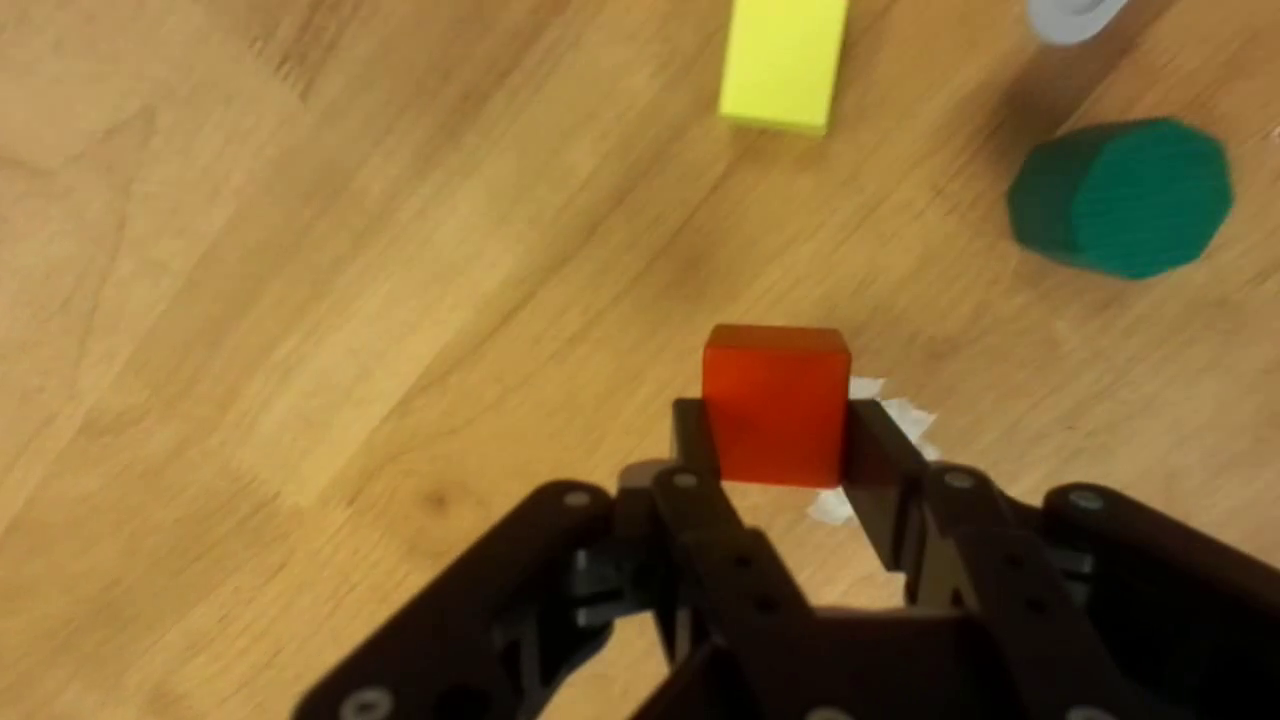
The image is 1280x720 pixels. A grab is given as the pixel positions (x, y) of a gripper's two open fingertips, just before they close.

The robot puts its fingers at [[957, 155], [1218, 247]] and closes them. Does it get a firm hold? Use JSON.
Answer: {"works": true}

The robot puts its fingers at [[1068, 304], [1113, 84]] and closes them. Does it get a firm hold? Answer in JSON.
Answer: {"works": true}

